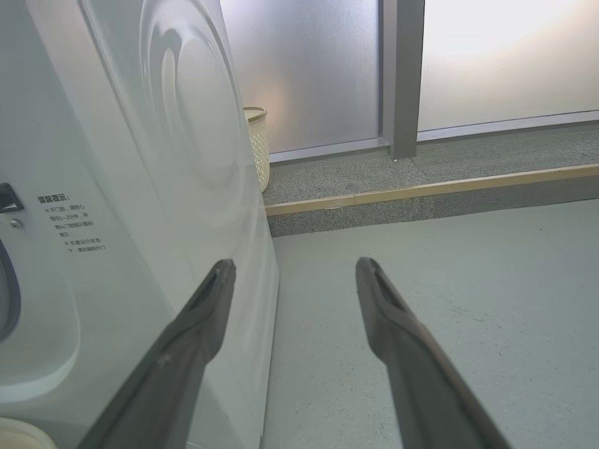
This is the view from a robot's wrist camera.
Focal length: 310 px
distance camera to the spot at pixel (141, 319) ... 26.7 centimeters
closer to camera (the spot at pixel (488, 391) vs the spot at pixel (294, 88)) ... the spot at pixel (488, 391)
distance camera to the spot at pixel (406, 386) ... 6.9 centimeters
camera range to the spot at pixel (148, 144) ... 25.2 centimeters
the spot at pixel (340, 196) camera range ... 94.5 centimeters
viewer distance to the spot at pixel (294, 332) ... 68.5 centimeters
